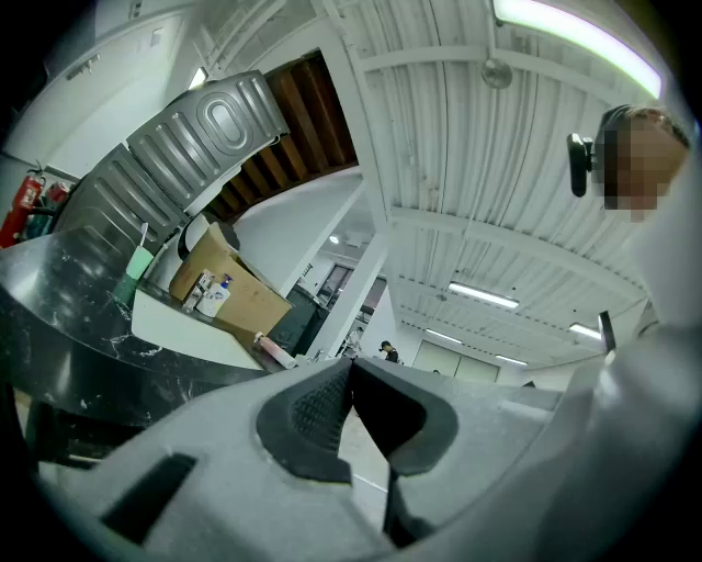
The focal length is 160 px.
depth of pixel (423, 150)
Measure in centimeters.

In this image, the depth of pixel (423, 150) is roughly 138.6 cm.

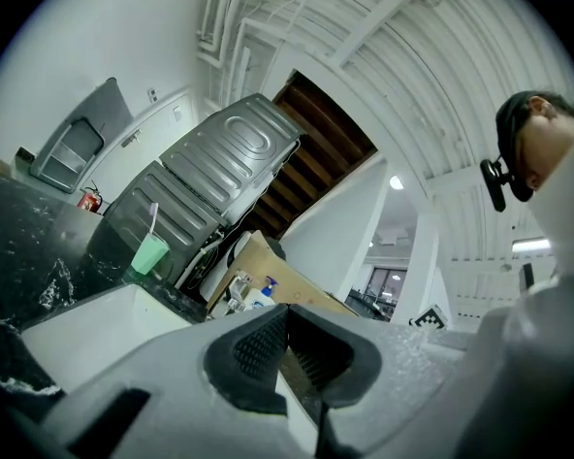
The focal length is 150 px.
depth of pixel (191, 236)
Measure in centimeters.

In this image, the depth of pixel (191, 236) is roughly 61.8 cm.

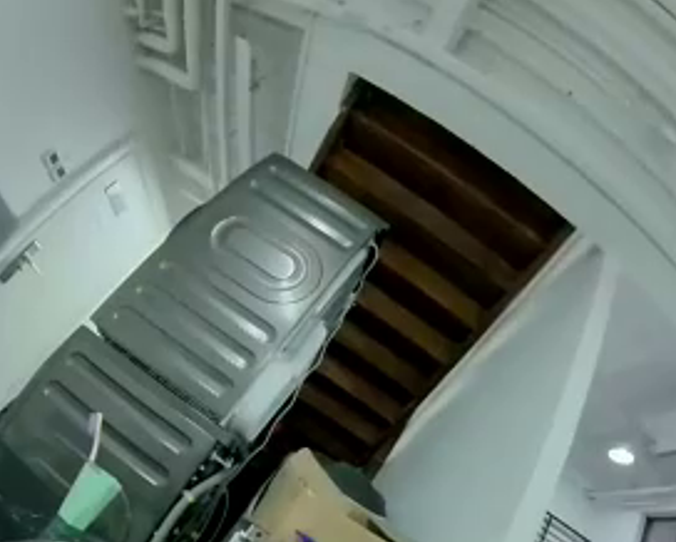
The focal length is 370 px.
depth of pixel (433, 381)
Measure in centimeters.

In this image, the depth of pixel (433, 381) is roughly 217.0 cm.

